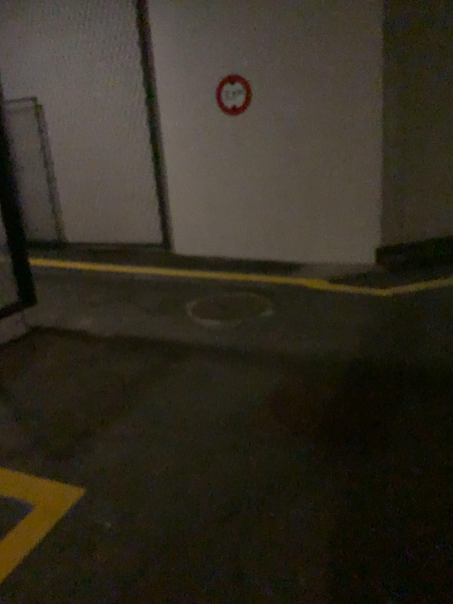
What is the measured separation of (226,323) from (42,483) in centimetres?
206

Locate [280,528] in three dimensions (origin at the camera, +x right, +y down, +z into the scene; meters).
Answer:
(0.21, 0.90, 1.98)

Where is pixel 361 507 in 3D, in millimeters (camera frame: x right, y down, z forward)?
(549, 858, 2072)

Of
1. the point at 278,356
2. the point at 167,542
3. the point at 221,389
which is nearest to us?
the point at 167,542

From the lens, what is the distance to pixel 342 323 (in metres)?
3.98

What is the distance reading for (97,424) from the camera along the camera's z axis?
278 centimetres

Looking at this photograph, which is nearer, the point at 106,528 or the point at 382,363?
the point at 106,528

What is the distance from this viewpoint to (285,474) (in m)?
2.30

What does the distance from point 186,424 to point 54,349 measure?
61.0 inches

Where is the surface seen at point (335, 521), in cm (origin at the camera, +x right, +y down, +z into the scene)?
(43, 89, 200)

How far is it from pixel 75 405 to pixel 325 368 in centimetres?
156

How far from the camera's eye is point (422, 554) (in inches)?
72.2

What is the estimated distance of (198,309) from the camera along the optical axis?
14.6 feet

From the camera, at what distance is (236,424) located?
271 cm

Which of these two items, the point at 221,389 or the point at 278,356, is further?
the point at 278,356

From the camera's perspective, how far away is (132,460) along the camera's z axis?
246 cm

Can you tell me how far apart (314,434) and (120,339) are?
1.86m

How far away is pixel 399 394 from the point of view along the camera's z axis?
292cm

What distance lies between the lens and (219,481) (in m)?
2.28

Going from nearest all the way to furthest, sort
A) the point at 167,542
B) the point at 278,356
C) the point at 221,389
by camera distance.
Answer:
the point at 167,542 → the point at 221,389 → the point at 278,356

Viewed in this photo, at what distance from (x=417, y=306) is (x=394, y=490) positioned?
234 cm

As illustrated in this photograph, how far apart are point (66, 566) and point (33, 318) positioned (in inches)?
114
